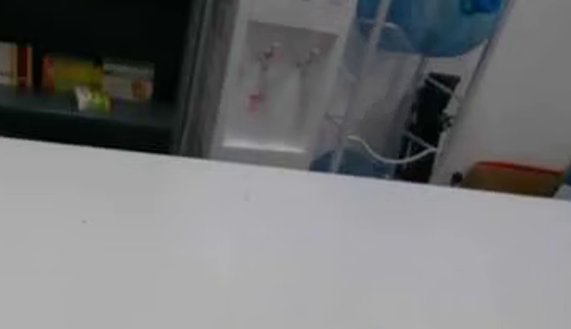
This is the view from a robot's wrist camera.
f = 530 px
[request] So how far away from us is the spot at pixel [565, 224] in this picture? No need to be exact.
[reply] 551 mm.
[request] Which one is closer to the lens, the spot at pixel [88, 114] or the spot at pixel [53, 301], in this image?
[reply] The spot at pixel [53, 301].
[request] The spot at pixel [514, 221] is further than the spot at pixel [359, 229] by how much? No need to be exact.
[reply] 94 mm.
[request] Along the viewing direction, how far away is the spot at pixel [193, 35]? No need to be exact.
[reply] 1482 mm.
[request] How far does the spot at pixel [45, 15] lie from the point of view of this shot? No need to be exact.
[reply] 1437 mm.
